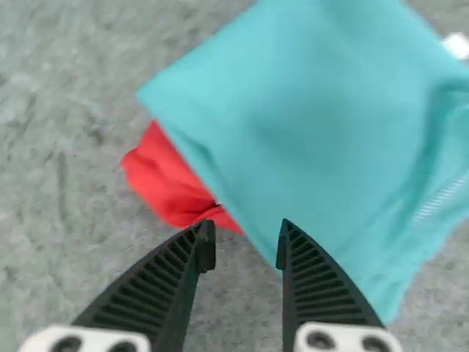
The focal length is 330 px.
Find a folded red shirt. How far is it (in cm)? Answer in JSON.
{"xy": [165, 183], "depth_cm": 18.8}
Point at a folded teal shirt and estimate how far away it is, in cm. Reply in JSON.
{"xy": [315, 125], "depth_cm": 17.6}
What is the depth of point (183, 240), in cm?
11.8
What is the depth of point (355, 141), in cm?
17.5
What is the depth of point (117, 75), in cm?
22.3
